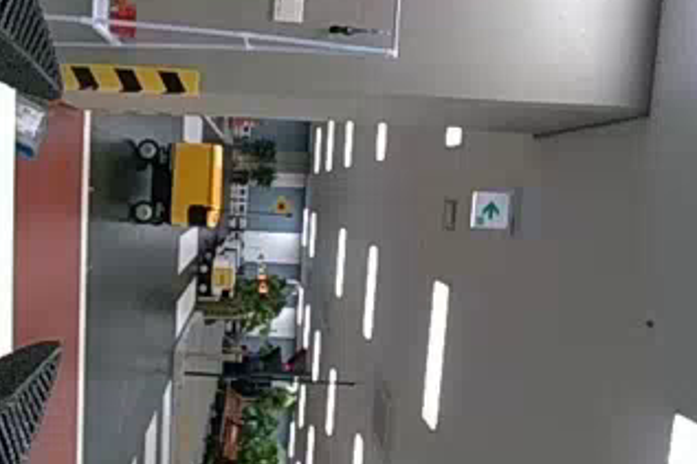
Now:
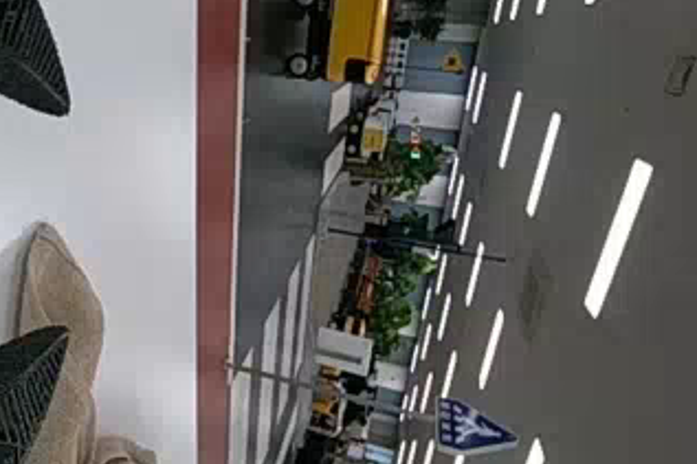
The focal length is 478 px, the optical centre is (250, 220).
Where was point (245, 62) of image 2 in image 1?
[88, 211]
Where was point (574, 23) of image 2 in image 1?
[373, 174]
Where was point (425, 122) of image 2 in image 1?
[269, 258]
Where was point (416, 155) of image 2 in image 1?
[264, 289]
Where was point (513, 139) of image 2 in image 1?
[344, 270]
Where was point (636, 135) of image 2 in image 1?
[433, 261]
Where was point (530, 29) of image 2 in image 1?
[343, 178]
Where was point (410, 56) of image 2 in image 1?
[249, 200]
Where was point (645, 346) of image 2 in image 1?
[475, 449]
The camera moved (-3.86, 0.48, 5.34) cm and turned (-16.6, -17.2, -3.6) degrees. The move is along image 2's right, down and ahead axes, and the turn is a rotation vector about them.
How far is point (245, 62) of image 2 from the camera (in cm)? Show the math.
Same point in image 1: (88, 211)
Lens distortion: small
Without the rotation = (88, 211) rotated by (16.6, 17.2, 3.6) degrees = (239, 65)
Shift in x = 239 - 245 = -6 px, too small to triangulate
Depth by eye ~ 305.5 cm
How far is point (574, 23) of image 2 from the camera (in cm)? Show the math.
Same point in image 1: (373, 174)
Lens distortion: small
Without the rotation = (373, 174) rotated by (16.6, 17.2, 3.6) degrees = (572, 22)
Shift in x = 572 - 574 = -2 px, too small to triangulate
Depth by eye ~ 545.5 cm
